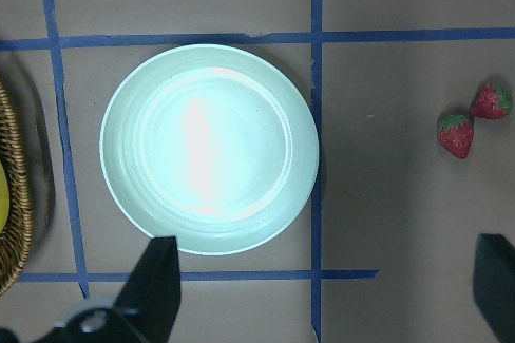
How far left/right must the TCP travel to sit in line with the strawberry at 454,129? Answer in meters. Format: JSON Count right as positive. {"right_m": 0.128}
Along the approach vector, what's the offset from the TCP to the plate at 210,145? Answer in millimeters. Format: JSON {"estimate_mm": 301}
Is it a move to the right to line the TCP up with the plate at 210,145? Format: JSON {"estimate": false}
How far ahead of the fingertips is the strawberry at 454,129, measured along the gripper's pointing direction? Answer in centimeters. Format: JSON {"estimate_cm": 28.5}
